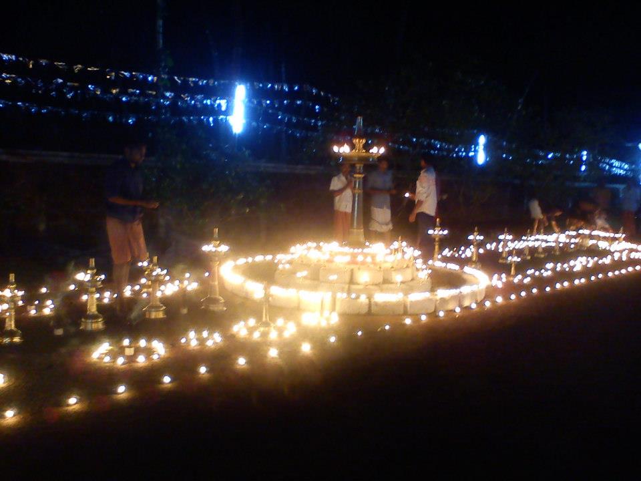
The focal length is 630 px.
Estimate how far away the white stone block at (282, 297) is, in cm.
817.2
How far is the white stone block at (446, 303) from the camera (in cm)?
820.3
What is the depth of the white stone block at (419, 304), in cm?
799.2
